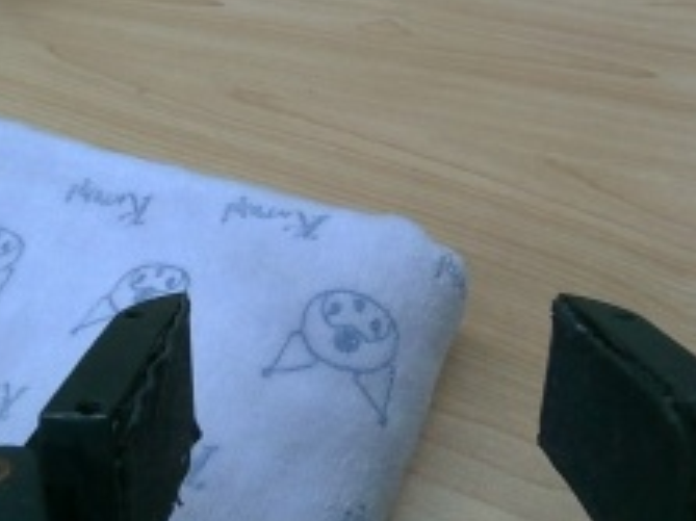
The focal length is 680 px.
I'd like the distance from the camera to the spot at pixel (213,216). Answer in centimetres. The depth is 16.6 cm.
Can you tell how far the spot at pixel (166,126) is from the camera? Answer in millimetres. The depth is 244 mm.
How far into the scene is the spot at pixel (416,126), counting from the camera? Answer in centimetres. I'd estimate 23.8 cm.
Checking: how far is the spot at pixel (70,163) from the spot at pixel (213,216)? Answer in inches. ~2.1 in
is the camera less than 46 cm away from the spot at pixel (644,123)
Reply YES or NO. YES
